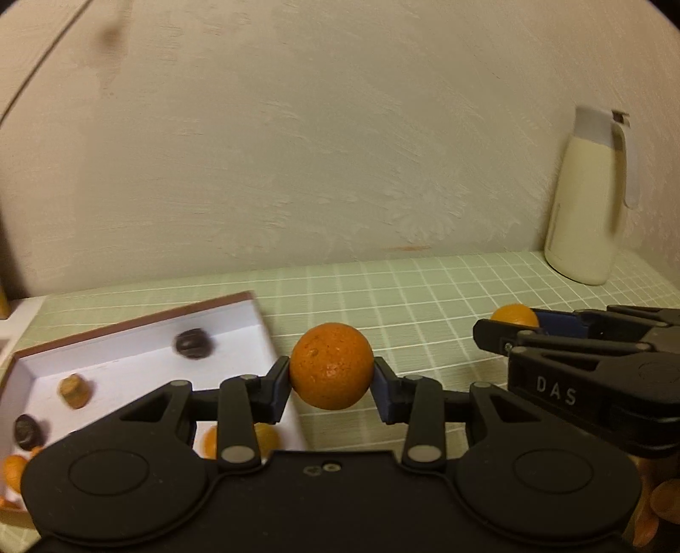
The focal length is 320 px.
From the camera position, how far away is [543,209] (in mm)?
455

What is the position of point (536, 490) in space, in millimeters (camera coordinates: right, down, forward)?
(39, 39, 42)

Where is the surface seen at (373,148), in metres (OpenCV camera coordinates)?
(0.053, -0.188, 0.396)

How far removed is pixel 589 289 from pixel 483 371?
284 mm

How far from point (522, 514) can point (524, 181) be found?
0.526 metres

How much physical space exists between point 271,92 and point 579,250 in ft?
1.598

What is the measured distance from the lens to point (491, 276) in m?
0.411

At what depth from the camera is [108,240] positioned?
414 mm

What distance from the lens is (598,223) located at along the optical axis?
32.8cm

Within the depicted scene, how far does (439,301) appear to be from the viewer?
368 mm

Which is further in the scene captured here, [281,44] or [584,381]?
[281,44]

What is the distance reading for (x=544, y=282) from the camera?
391 mm

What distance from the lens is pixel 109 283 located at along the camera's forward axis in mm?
451

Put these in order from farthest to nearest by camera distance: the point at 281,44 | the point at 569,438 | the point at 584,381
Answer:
the point at 281,44 > the point at 584,381 > the point at 569,438

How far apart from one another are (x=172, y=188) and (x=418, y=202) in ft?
1.172

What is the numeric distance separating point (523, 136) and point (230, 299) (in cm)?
48.1

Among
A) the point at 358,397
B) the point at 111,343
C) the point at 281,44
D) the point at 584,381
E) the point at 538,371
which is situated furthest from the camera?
the point at 281,44

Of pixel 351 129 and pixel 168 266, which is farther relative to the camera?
pixel 168 266

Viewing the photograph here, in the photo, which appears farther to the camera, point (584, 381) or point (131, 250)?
point (131, 250)

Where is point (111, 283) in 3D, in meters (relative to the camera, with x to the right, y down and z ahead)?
(-0.388, -0.008, 0.451)

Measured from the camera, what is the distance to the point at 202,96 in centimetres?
33.2

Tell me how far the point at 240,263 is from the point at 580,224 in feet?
1.694

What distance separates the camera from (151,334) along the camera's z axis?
0.294 m
